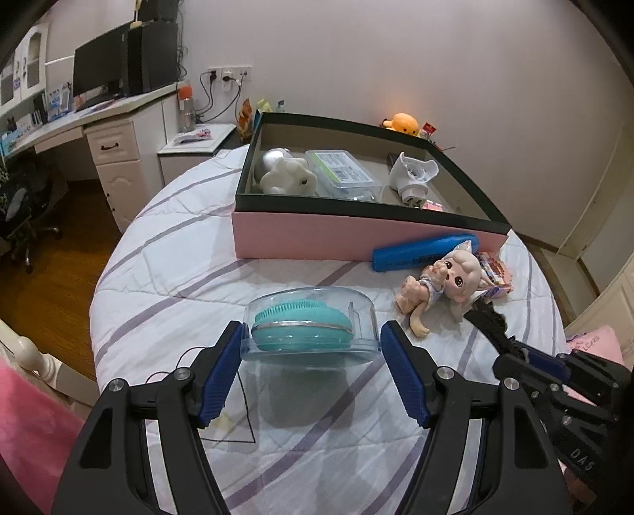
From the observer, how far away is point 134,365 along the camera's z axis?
115mm

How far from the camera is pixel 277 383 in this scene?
0.424ft

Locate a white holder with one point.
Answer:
(412, 174)

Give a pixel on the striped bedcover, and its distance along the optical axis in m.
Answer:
(190, 285), 0.164 m

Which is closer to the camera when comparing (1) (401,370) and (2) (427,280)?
(1) (401,370)

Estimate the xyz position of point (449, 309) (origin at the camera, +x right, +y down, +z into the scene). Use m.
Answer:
(0.120, 0.043, 0.184)

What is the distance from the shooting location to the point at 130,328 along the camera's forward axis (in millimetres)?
130

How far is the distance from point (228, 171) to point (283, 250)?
0.16m

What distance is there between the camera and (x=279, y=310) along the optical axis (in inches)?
4.02

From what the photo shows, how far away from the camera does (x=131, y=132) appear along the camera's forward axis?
671mm

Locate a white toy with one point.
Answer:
(285,178)

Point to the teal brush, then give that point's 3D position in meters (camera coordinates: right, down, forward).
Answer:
(305, 331), at (-0.002, 0.029, 0.096)

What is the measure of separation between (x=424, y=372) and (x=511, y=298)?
227mm

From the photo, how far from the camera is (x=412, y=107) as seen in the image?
1.08 m

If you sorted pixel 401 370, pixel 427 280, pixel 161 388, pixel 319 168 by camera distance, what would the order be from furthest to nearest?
pixel 319 168 → pixel 427 280 → pixel 401 370 → pixel 161 388

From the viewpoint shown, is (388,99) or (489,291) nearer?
(489,291)

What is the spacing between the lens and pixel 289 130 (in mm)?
325

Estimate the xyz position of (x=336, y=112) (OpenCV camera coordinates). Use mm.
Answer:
(139, -799, 1139)

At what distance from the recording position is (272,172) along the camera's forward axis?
20.7 centimetres

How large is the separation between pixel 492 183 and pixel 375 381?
1.90 meters

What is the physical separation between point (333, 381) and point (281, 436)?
4.6cm

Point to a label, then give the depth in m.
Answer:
(340, 170), 0.242 m
